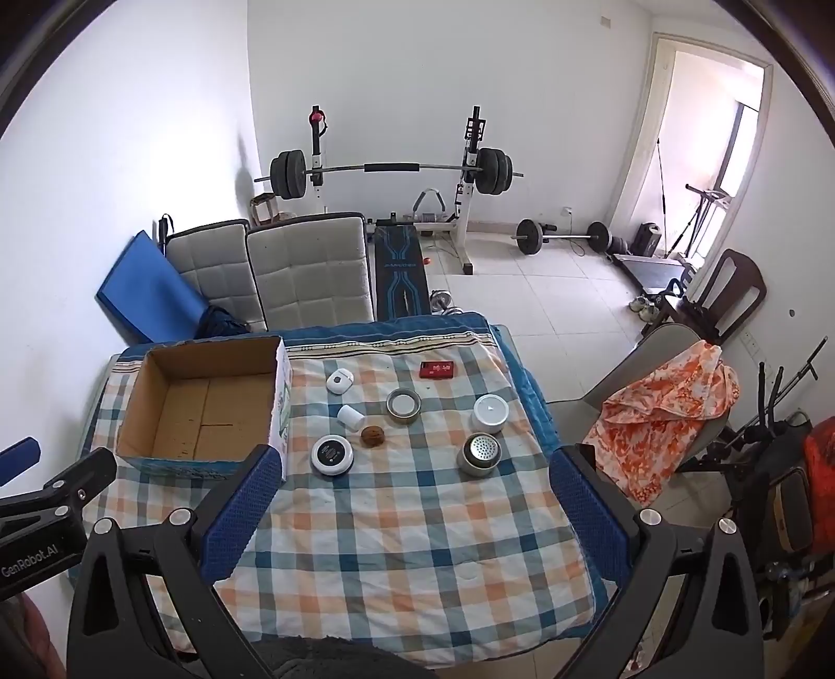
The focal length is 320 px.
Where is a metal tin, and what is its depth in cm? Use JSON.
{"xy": [403, 405], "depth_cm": 63.3}
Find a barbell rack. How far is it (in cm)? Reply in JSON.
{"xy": [391, 167], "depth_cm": 192.2}
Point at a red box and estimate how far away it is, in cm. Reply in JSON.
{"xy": [436, 370], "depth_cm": 69.7}
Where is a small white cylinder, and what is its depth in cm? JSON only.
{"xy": [349, 416], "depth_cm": 61.3}
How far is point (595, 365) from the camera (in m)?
1.843
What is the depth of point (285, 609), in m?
0.352
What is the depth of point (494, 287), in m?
2.273
